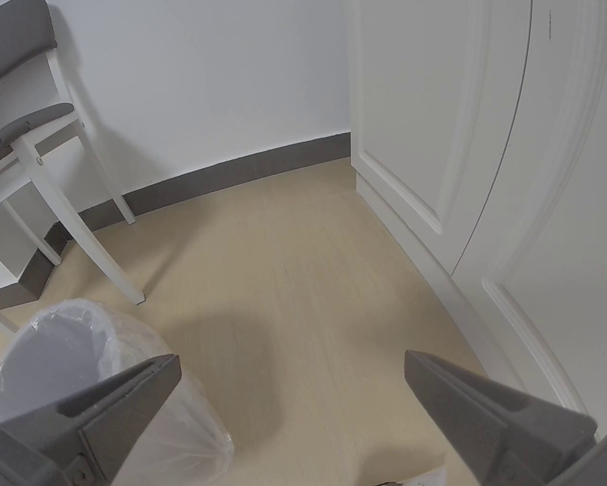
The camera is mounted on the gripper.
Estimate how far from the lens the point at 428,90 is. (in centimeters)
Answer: 28.1 centimeters
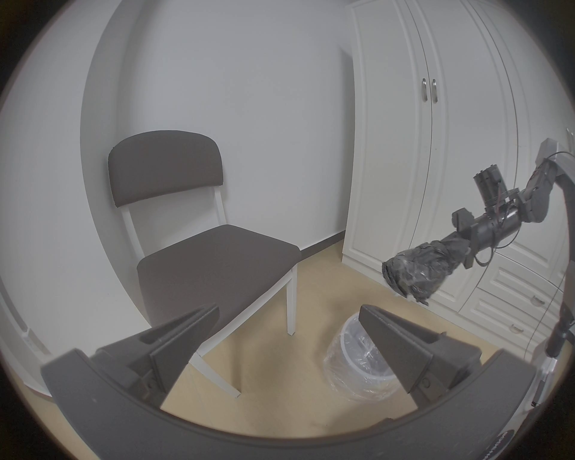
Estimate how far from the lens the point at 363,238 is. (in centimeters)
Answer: 88.4 centimeters
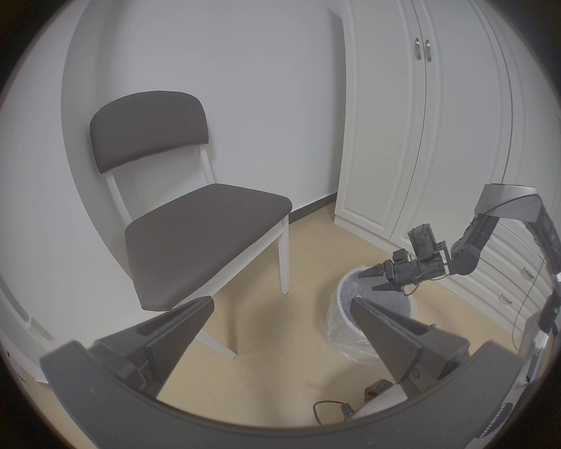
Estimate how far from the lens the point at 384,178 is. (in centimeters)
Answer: 65.3 centimeters
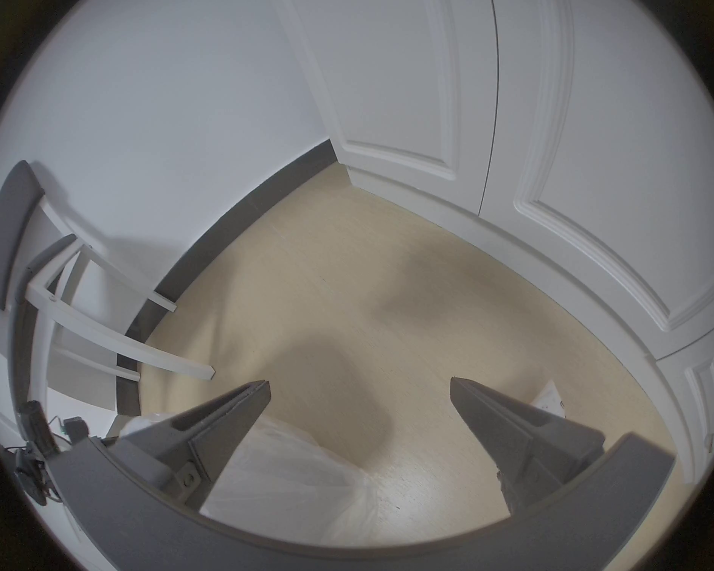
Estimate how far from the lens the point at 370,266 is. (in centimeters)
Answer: 40.4 centimeters
